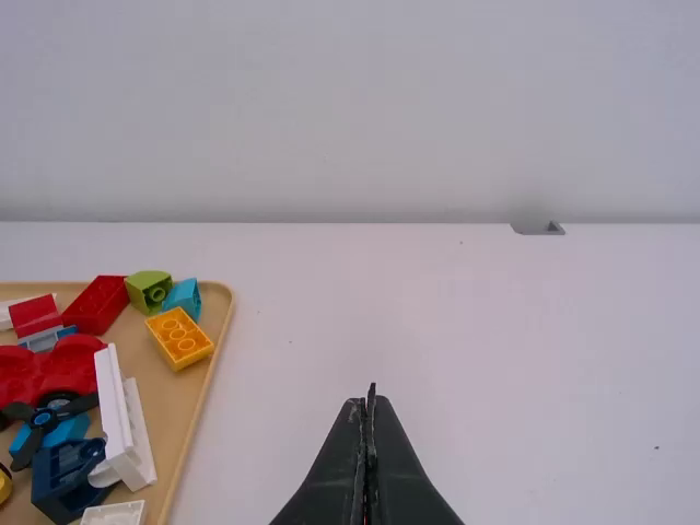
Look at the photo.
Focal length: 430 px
Q: Please work out how wide the smaller yellow-orange studded block at [181, 336] is. In centimetres, please. Format: JSON
A: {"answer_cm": 3.5}
Q: How far back from the lens is the smaller yellow-orange studded block at [181, 336] in centimetres? Format: JSON
A: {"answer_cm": 35.0}
